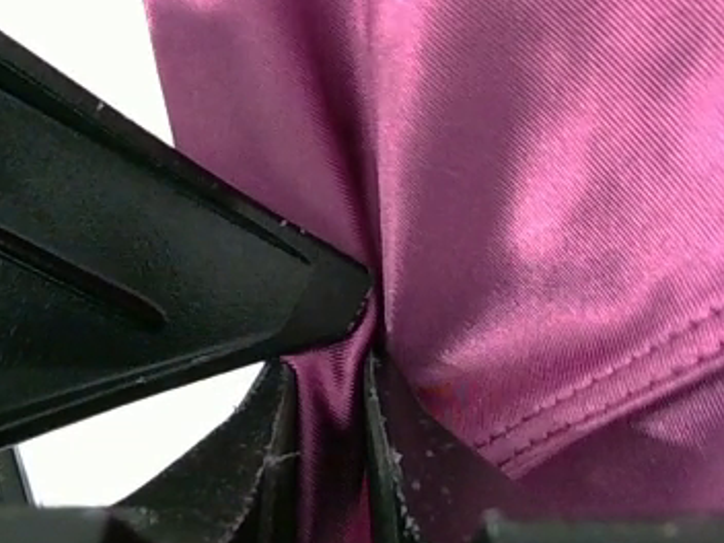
depth at the spot at x=461, y=251 - 13 cm
Euclidean distance the napkin at x=655, y=73 to the spot at x=173, y=330 - 8 cm
distance from camera to the napkin at x=655, y=73 - 11 cm
lens-to-spot at x=311, y=319 distance - 14 cm
the spot at x=239, y=467 depth estimate - 9 cm
sensor-to-spot at x=249, y=272 distance - 13 cm
measured depth of the spot at x=29, y=182 - 11 cm
the spot at x=173, y=330 distance from lens - 13 cm
